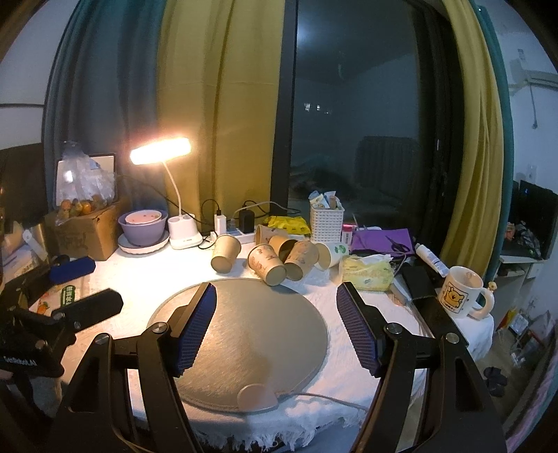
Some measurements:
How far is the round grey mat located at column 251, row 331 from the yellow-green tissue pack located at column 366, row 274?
About 27.1 cm.
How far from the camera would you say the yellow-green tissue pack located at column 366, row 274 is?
About 43.5 cm.
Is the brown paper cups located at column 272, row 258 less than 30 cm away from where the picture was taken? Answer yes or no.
No.
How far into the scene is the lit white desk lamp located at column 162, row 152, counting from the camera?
About 44.3 cm.
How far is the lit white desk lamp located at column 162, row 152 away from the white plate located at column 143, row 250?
About 28.1 cm.
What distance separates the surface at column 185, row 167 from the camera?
About 58.3 cm.
